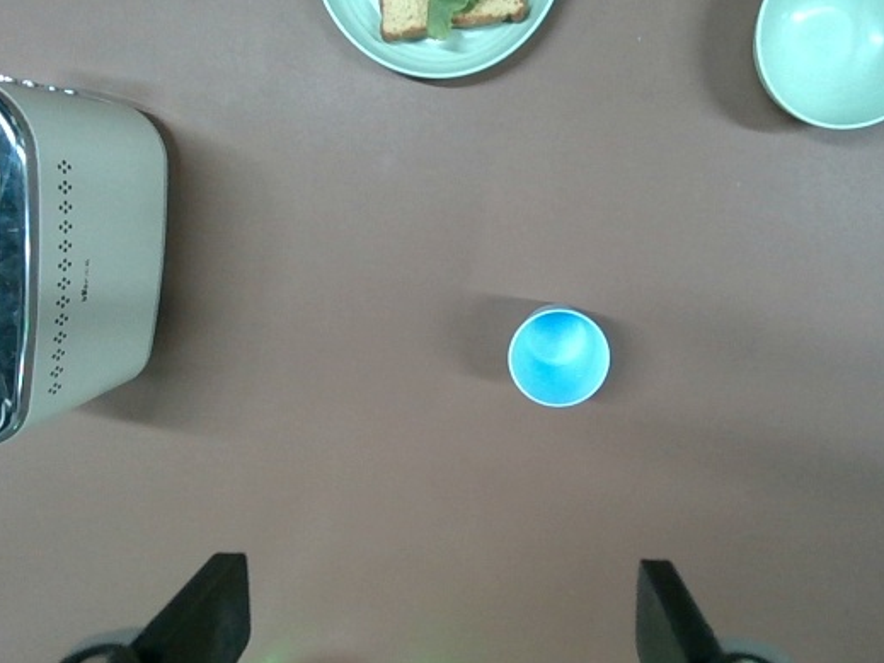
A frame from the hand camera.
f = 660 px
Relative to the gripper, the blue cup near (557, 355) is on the right.
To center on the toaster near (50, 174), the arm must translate left.
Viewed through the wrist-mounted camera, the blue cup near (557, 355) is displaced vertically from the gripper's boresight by 0.6in up.
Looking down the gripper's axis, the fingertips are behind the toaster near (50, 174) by 10.9in.
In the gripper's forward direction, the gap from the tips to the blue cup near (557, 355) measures 16.6in.
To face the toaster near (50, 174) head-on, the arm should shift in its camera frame up.
